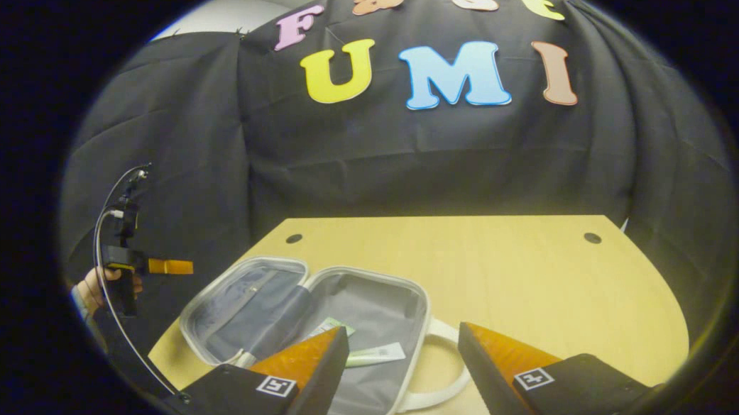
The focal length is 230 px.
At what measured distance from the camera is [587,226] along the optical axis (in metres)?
0.419

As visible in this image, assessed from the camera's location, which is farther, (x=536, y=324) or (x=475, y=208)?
(x=475, y=208)

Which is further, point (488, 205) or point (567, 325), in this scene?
point (488, 205)

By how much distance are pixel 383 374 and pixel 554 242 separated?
502 mm

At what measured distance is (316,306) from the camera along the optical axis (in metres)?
0.345

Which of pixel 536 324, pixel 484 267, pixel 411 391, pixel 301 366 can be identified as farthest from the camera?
pixel 484 267

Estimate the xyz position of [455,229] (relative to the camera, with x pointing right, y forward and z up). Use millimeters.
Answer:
(227, 568, -64)

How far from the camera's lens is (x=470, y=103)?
0.616m

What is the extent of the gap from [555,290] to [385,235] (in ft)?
1.462

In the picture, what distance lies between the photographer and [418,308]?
0.299 meters

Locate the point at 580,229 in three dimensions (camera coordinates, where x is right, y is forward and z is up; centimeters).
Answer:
(57.5, 41.9, -5.1)

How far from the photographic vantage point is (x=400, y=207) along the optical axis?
2.752ft

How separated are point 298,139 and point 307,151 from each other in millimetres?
73

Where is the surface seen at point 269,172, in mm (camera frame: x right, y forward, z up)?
(-467, 971, 193)

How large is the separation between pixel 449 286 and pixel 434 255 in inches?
4.32

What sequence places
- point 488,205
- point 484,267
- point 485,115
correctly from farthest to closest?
point 488,205 → point 485,115 → point 484,267

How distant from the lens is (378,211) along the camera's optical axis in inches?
34.48

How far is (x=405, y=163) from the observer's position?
30.37 inches

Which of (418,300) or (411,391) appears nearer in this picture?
(411,391)

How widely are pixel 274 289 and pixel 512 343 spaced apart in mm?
364

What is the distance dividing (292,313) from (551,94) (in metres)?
0.966

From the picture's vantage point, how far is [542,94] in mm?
496

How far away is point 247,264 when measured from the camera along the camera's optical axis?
41.6cm
